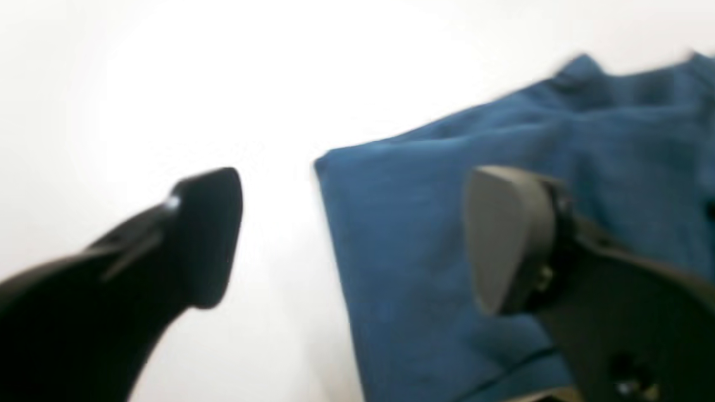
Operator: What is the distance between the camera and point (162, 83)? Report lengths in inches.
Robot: Roughly 9.3 inches.
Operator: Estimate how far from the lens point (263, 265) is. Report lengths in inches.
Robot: Roughly 8.2 inches.
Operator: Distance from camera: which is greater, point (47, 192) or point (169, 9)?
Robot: Point (169, 9).
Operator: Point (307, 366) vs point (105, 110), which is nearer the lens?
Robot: Point (307, 366).
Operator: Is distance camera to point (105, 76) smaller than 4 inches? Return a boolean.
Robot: False
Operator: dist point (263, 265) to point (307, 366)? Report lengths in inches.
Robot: Roughly 2.5 inches.
